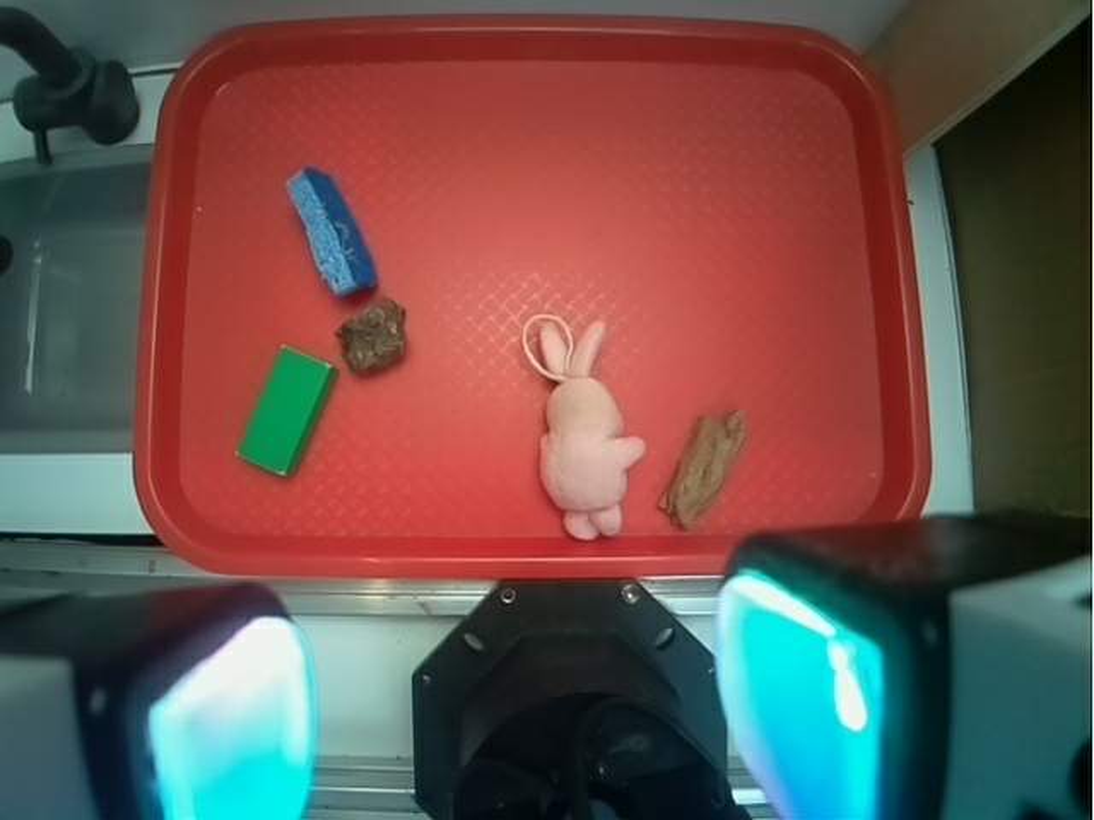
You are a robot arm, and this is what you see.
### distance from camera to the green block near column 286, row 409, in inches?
10.9

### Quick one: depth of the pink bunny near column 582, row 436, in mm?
263

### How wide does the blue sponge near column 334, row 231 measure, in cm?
2.5

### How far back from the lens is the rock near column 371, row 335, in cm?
27.0

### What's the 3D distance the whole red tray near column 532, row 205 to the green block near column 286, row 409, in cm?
16.6

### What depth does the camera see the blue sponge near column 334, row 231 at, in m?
0.269

